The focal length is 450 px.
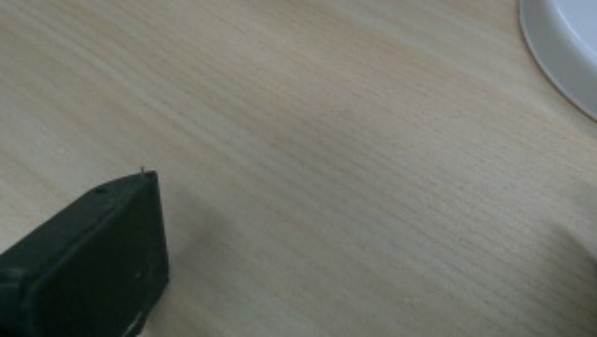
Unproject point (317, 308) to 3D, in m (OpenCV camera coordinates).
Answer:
(0.004, 0.029, 0.095)

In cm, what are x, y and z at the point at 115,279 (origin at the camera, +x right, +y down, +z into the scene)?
(-2.7, 1.7, 7.1)

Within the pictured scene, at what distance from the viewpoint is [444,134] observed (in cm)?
11.0

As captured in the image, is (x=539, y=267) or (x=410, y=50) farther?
(x=410, y=50)

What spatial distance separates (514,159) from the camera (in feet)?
0.345

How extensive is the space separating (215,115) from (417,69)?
5.4cm

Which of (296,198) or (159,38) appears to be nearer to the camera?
(296,198)

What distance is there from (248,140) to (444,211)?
50 mm

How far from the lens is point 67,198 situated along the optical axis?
11.0 centimetres

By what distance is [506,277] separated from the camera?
9.4 cm

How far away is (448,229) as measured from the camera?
0.326 feet

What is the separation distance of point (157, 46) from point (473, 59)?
0.286ft

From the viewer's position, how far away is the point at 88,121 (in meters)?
0.119

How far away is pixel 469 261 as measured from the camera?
96 mm

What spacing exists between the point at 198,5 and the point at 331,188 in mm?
70

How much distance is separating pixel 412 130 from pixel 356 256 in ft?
0.116

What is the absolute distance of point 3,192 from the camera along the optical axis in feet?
0.368

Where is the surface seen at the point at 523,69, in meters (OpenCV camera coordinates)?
(0.061, -0.027, 0.116)

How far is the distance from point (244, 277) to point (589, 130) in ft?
0.299

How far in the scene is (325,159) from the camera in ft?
0.359
